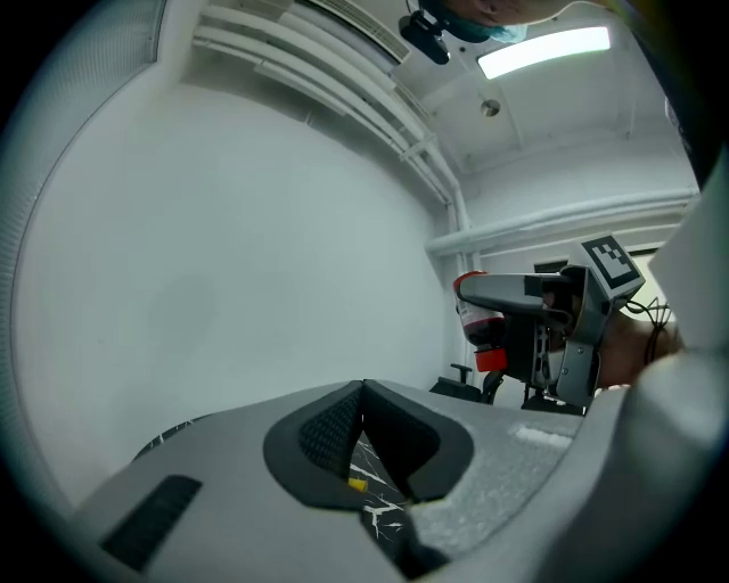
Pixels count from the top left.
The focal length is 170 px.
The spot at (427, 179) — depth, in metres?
1.811 m.
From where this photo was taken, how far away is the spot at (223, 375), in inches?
24.1 in.
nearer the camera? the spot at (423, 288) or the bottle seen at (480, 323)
The bottle seen at (480, 323).
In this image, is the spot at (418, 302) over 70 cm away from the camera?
Yes.
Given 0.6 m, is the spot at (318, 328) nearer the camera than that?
No.
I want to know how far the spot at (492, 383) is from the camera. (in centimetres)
120.0 cm.
